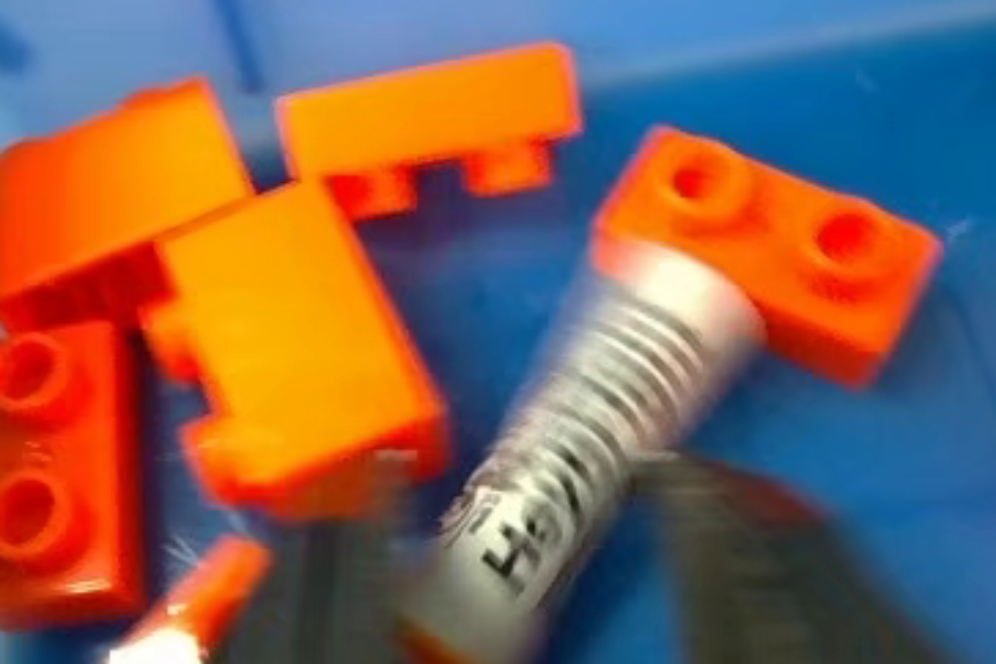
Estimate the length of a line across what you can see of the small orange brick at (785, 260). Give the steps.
True size: about 3.5 cm
Opposite edges: (619, 181), (909, 319)
Size in the image = sqrt((909 - 619)^2 + (319 - 181)^2) = 321 px
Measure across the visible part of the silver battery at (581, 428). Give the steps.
True size: about 5.2 cm
Opposite edges: (421, 650), (702, 261)
Size in the image = sqrt((702 - 421)^2 + (650 - 261)^2) = 480 px
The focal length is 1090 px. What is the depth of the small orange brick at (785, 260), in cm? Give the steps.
Depth = focal length * true size / size in the image = 1090 * 3.5 / 321 = 11.9 cm
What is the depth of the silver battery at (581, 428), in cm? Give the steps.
Depth = focal length * true size / size in the image = 1090 * 5.2 / 480 = 11.8 cm
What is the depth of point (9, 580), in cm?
11.7
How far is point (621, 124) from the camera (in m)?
0.14
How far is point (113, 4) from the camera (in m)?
0.13
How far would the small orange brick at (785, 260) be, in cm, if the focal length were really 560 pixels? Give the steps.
Depth = focal length * true size / size in the image = 560 * 3.5 / 321 = 6.1 cm
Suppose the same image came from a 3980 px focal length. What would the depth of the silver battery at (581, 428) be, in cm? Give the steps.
Depth = focal length * true size / size in the image = 3980 * 5.2 / 480 = 43.1 cm
